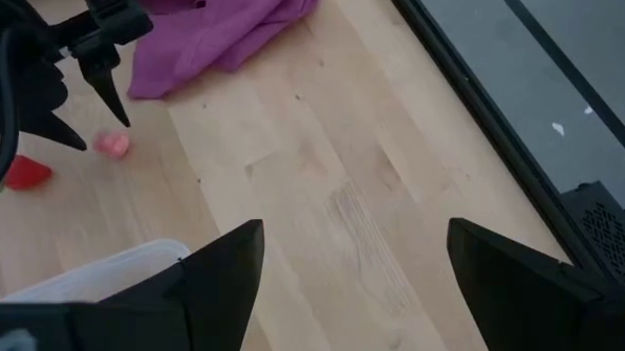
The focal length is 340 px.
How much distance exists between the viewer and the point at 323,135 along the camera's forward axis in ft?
1.201

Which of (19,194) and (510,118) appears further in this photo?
(510,118)

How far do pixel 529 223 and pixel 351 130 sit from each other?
0.683 feet

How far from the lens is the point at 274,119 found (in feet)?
1.213

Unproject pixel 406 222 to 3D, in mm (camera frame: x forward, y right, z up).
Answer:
(340, 95, -48)

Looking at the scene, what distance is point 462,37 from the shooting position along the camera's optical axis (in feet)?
4.875

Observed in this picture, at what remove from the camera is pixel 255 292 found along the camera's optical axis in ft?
0.316

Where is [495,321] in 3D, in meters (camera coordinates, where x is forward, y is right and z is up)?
(0.080, 0.044, -0.035)

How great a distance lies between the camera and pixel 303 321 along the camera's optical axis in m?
0.309

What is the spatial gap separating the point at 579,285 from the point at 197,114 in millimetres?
363

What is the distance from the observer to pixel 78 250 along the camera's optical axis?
1.050 ft

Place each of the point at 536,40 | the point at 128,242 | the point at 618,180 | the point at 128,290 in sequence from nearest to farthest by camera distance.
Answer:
1. the point at 128,290
2. the point at 128,242
3. the point at 618,180
4. the point at 536,40

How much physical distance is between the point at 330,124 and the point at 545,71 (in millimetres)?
1516

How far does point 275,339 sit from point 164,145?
0.222 metres

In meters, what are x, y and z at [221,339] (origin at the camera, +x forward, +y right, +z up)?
(0.074, -0.020, -0.036)

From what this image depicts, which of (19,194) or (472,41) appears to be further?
(472,41)

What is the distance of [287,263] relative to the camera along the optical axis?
0.324 meters

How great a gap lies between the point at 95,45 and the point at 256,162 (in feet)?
0.544

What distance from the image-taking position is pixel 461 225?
0.095 metres

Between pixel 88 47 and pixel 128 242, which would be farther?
pixel 128 242

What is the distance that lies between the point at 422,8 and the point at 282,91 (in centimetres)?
19.9

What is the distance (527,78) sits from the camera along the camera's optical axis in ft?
4.688

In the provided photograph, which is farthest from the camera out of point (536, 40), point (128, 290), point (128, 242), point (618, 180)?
point (536, 40)
